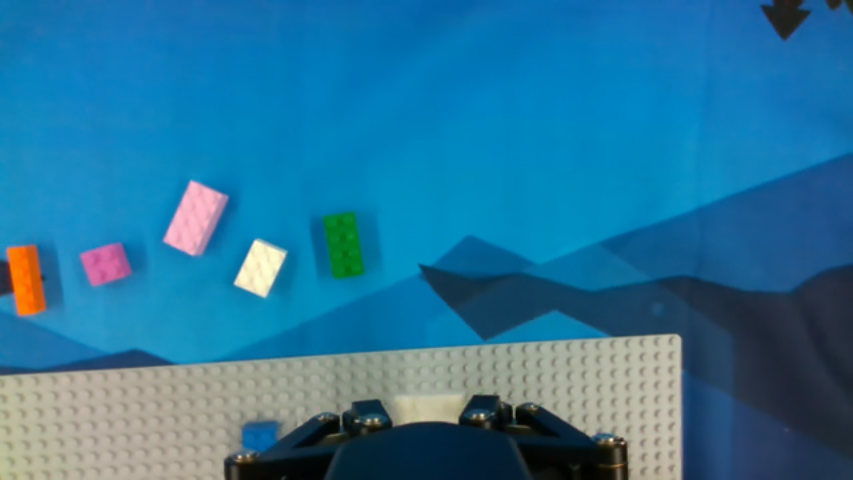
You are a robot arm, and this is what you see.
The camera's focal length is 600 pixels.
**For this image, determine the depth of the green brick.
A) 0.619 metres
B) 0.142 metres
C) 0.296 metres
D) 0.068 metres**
C) 0.296 metres

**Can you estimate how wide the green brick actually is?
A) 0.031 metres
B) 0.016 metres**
B) 0.016 metres

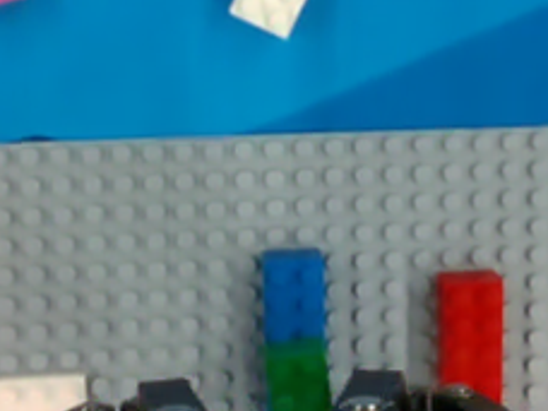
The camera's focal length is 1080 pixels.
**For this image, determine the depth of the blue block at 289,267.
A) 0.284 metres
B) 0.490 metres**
A) 0.284 metres

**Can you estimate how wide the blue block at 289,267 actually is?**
0.016 metres

